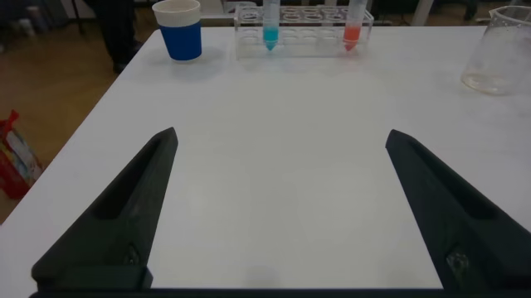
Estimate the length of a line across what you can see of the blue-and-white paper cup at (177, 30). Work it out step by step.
Physical span: about 6.4 cm
Edges: (161, 31), (200, 30)
Apparent span = sqrt((200 - 161)^2 + (31 - 30)^2) = 39 px
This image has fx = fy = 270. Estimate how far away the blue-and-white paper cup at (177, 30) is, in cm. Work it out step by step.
Distance = focal length * physical span / apparent span = 270 * 6.4 / 39 = 44.3 cm
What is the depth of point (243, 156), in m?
0.31
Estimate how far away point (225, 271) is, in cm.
21.8
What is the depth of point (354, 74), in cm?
45.1
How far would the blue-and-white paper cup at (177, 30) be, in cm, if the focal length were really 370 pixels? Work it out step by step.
Distance = focal length * physical span / apparent span = 370 * 6.4 / 39 = 60.7 cm
